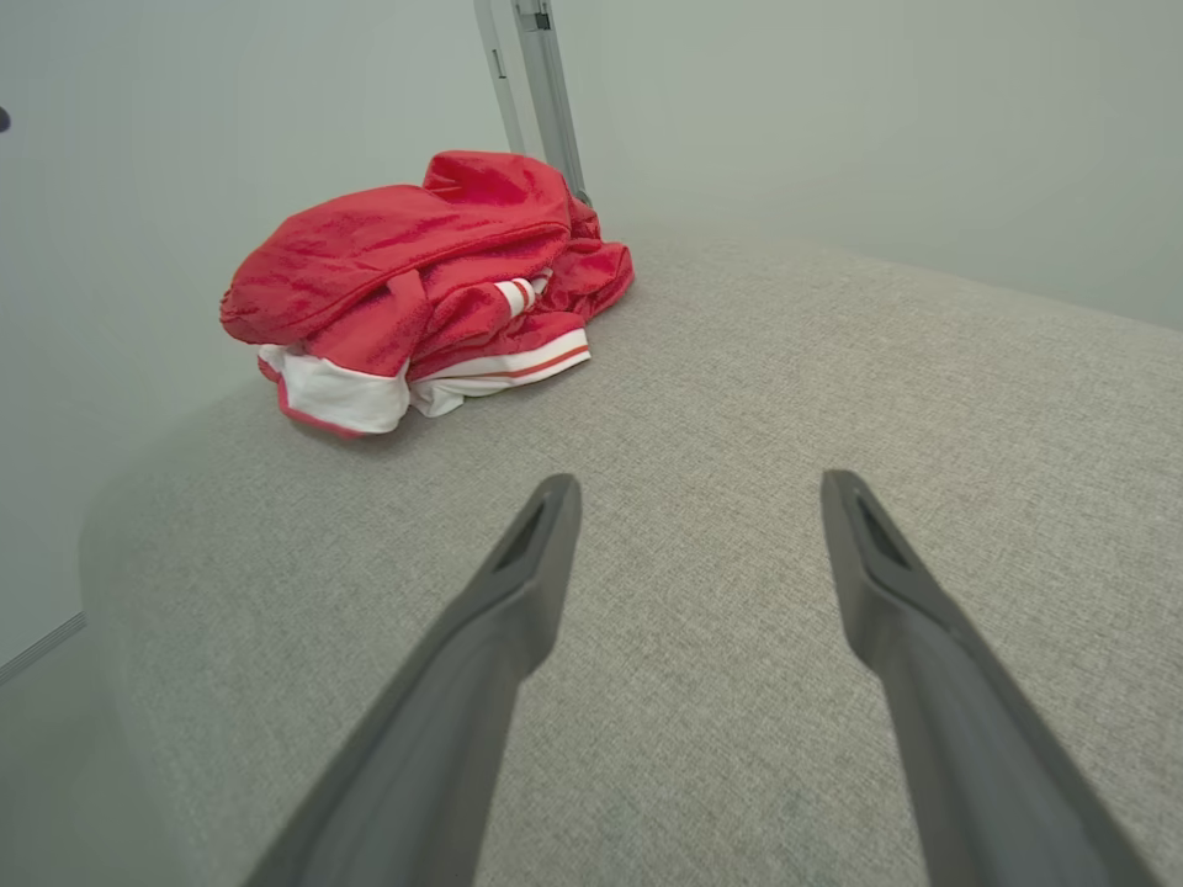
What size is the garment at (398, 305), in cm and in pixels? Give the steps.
Physical size ≈ 22.5 cm
Opposite edges: (259, 364), (596, 222)
Size in the image = √((596 - 259)² + (364 - 222)²) = 366 px
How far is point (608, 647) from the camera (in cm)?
21.4
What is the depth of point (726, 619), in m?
0.214
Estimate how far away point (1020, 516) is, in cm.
23.1
